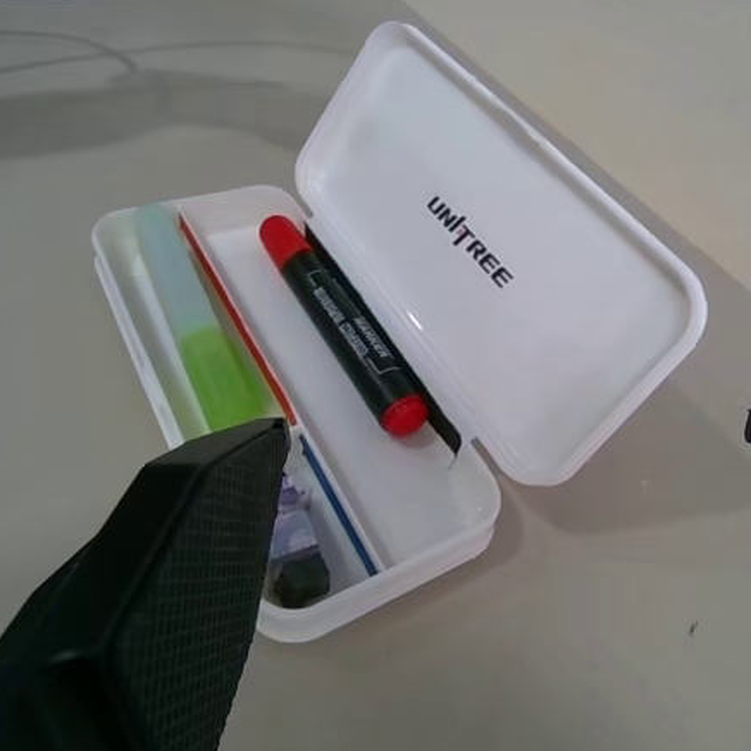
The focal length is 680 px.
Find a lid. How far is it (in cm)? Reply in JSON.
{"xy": [538, 310], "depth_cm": 23.0}
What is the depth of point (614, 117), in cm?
46.4
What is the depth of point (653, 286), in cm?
20.1
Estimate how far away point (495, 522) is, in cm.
22.8
